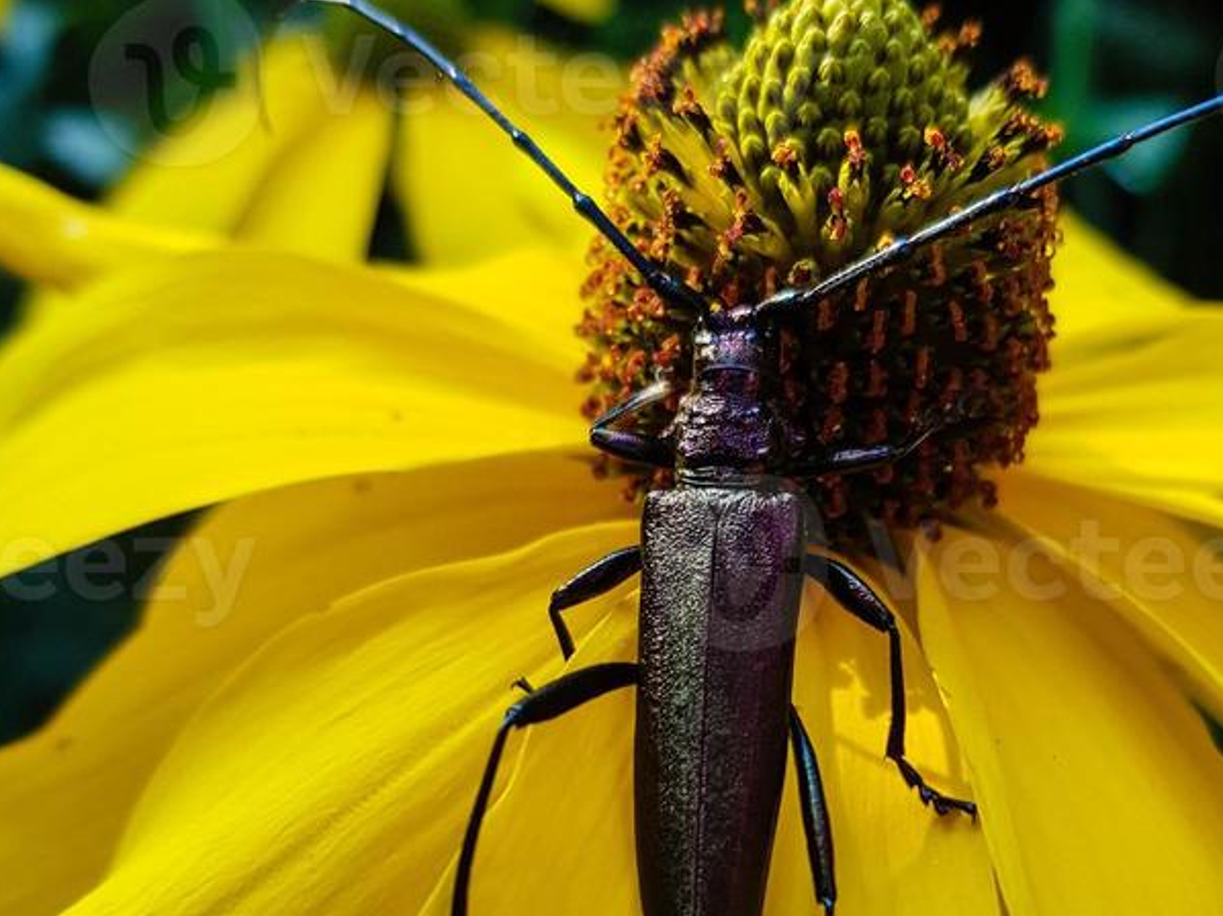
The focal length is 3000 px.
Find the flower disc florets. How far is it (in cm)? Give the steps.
Position in the image: (814, 209)
Edge pixels: (716, 13), (986, 499)
Size in the image = sqrt((986 - 716)**2 + (499 - 13)**2) = 556 px
Real size ~ 2.2 cm
Depth = focal length * real size / size in the image = 3000 * 2.2 / 556 = 11.9 cm
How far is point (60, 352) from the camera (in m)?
0.124
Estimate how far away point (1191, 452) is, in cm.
12.3
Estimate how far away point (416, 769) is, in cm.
10.8
